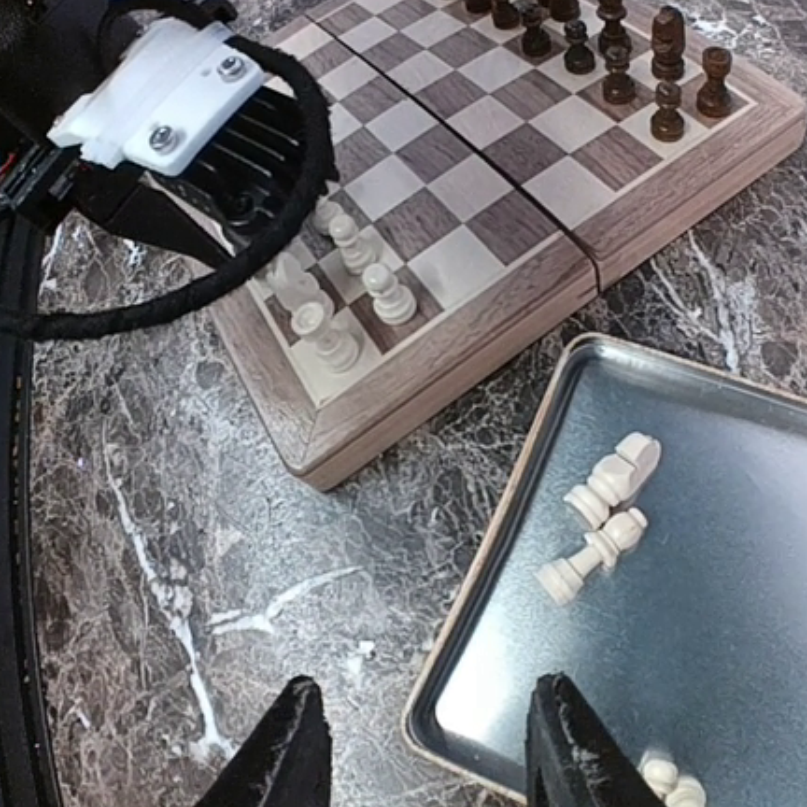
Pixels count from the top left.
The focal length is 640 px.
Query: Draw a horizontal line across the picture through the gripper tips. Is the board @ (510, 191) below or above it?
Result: above
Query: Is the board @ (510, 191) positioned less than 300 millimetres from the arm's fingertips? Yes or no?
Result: yes
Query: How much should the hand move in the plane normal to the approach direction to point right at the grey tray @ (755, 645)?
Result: 11.4 centimetres to the right, 7.8 centimetres down
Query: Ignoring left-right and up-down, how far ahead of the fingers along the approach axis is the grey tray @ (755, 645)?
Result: about 7.0 centimetres
